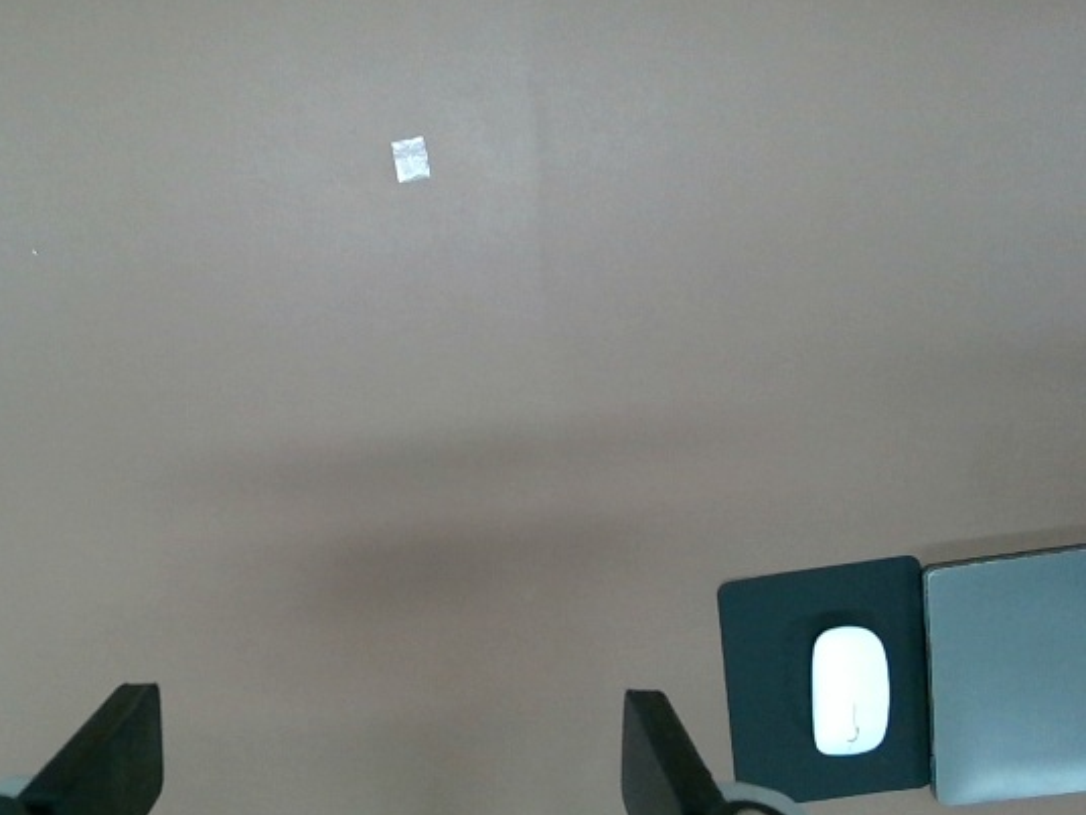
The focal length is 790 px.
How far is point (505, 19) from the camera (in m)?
0.56
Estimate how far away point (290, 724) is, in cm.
65.8
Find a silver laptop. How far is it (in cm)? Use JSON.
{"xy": [1005, 678], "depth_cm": 63.2}
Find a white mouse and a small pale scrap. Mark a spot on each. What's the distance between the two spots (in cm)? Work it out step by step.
White mouse: at (847, 688), depth ≈ 62.7 cm
Small pale scrap: at (412, 159), depth ≈ 57.7 cm
Difference across the image ≈ 53.6 cm
Depth difference = 62.7 - 57.7 = 5.0 cm
Total distance = sqrt(difference across the image^2 + depth difference^2) = sqrt(53.6^2 + 5.0^2) = 53.8 cm
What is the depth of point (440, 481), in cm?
61.9
